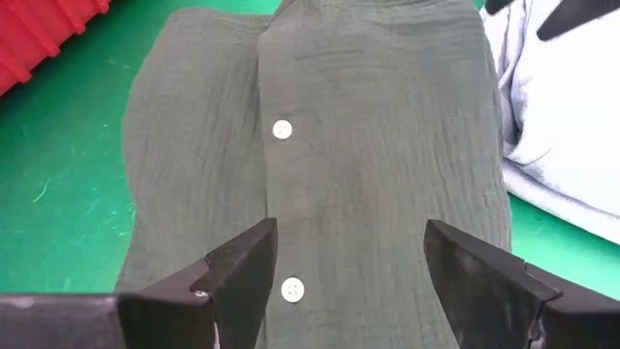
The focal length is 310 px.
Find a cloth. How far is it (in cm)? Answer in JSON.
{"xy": [369, 72], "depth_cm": 20.8}
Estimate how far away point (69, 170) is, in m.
0.23
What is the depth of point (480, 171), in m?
0.18
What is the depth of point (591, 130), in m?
0.21
